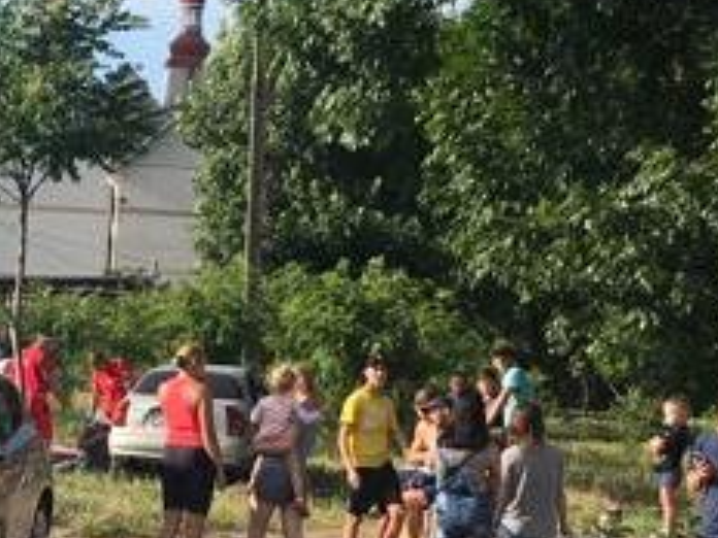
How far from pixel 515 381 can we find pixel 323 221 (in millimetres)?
24766

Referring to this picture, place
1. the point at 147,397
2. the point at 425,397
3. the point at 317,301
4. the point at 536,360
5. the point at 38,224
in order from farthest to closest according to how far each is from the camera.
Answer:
the point at 38,224
the point at 536,360
the point at 317,301
the point at 147,397
the point at 425,397

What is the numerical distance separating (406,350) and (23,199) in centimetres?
556

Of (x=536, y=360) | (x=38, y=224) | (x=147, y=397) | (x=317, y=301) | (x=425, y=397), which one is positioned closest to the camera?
(x=425, y=397)

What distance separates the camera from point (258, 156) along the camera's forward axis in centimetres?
2865

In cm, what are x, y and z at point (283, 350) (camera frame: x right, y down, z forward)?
(-103, 111, 2729)

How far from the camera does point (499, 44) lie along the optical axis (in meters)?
17.6

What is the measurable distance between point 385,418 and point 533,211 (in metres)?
3.32

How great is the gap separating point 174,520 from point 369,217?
29073 millimetres

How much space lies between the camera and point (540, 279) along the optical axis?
57.4ft

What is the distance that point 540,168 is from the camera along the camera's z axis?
1772 cm

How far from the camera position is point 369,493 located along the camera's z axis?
581 inches

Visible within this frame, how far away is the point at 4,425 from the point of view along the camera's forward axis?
12540 mm

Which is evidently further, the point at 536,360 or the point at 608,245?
the point at 536,360

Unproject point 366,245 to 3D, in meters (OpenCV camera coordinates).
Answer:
(0.14, -0.47, 41.39)

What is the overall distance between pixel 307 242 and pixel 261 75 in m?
15.1

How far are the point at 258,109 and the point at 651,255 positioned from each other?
508 inches

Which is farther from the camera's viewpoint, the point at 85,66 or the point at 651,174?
the point at 85,66

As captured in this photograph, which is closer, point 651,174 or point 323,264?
point 651,174

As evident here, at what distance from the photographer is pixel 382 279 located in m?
28.1

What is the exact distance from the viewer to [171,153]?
2496 inches

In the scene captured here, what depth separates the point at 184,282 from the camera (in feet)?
97.3

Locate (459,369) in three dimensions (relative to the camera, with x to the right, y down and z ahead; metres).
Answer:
(1.31, 1.34, 27.06)
